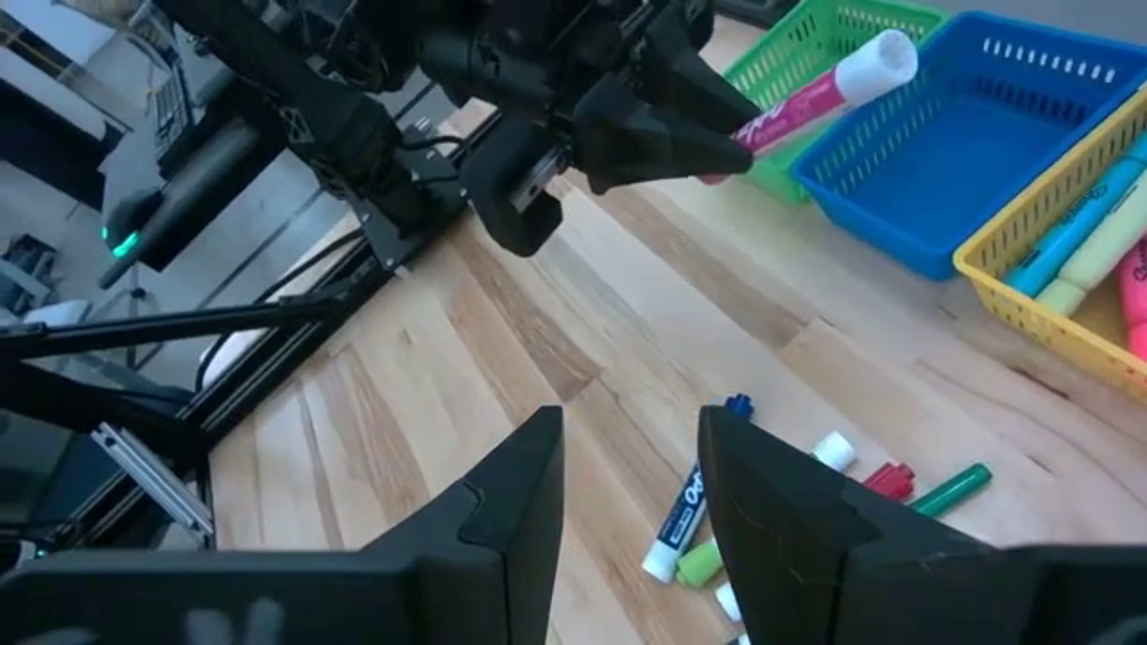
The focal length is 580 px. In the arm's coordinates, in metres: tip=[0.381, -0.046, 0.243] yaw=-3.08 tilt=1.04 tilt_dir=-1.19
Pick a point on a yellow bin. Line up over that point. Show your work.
Yellow bin: pixel (1085, 337)
Going straight down, the gripper lands at: (828, 611)
Error right in the picture ≈ 0.136 m
Error up in the picture ≈ 0.092 m
Picture right, in the arm's axes = (cos(yaw), sin(yaw)) = (cos(-3.08), sin(-3.08)) = (-0.998, -0.062)
Picture up, in the arm's axes = (-sin(yaw), cos(yaw)) = (0.062, -0.998)
Move = error right × picture right + error up × picture up = 0.136 × (-0.998, -0.062) + 0.092 × (0.062, -0.998) = (-0.130, -0.100) m
Goal = tip + move = (0.381, -0.046) + (-0.130, -0.100) = (0.251, -0.146) m
Distance to move = √((-0.130)² + (-0.100)²) = 0.164 m
Lined up before moving (within 0.02 m)? 0.164 ≥ 0.02, so no
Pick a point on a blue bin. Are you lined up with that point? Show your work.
Blue bin: pixel (929, 158)
Going straight down, the gripper lands at: (828, 611)
Error right in the picture ≈ 0.127 m
Error up in the picture ≈ 0.266 m
Picture right, in the arm's axes = (cos(yaw), sin(yaw)) = (cos(-3.08), sin(-3.08)) = (-0.998, -0.062)
Picture up, in the arm's axes = (-sin(yaw), cos(yaw)) = (0.062, -0.998)
Move = error right × picture right + error up × picture up = 0.127 × (-0.998, -0.062) + 0.266 × (0.062, -0.998) = (-0.110, -0.273) m
Goal = tip + move = (0.381, -0.046) + (-0.110, -0.273) = (0.271, -0.319) m
Distance to move = √((-0.110)² + (-0.273)²) = 0.294 m
Lined up (within 0.02 m)? 0.294 ≥ 0.02, so no
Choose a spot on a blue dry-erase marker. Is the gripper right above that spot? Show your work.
Blue dry-erase marker: pixel (1036, 269)
Going straight down, the gripper lands at: (828, 611)
Error right in the picture ≈ 0.141 m
Error up in the picture ≈ 0.148 m
Picture right, in the arm's axes = (cos(yaw), sin(yaw)) = (cos(-3.08), sin(-3.08)) = (-0.998, -0.062)
Picture up, in the arm's axes = (-sin(yaw), cos(yaw)) = (0.062, -0.998)
Move = error right × picture right + error up × picture up = 0.141 × (-0.998, -0.062) + 0.148 × (0.062, -0.998) = (-0.132, -0.156) m
Goal = tip + move = (0.381, -0.046) + (-0.132, -0.156) = (0.249, -0.202) m
Distance to move = √((-0.132)² + (-0.156)²) = 0.204 m
Lined up (within 0.02 m)? 0.204 ≥ 0.02, so no
